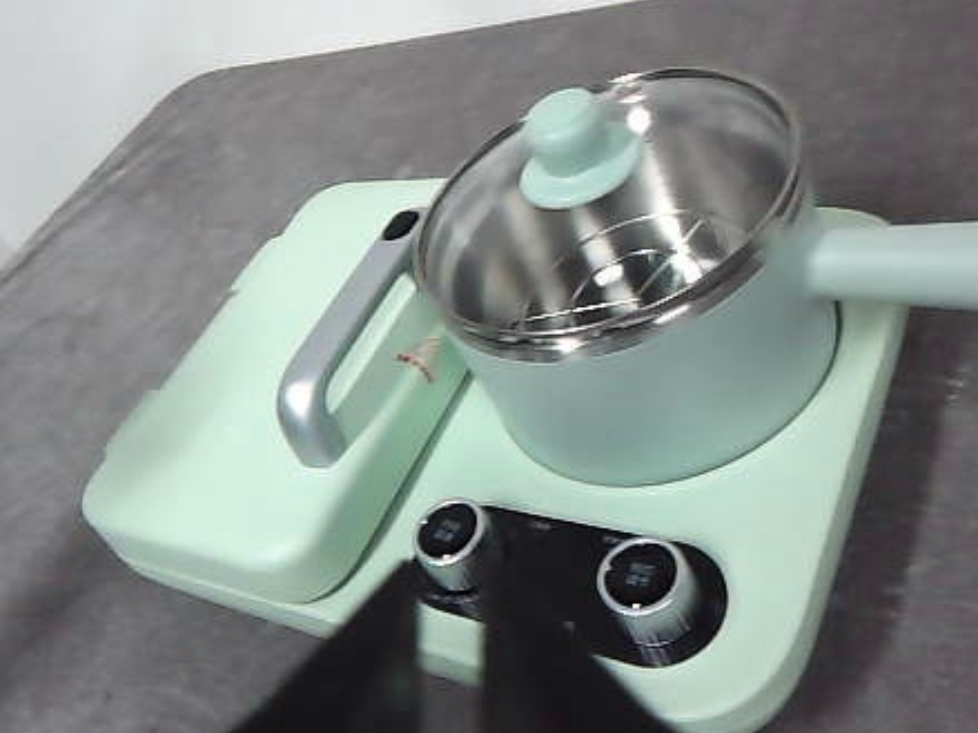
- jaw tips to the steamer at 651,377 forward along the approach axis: 0.232 m
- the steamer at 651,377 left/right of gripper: right
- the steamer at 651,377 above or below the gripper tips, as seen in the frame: above
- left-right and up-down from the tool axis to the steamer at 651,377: right 0.074 m; down 0.069 m
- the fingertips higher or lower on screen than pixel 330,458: lower
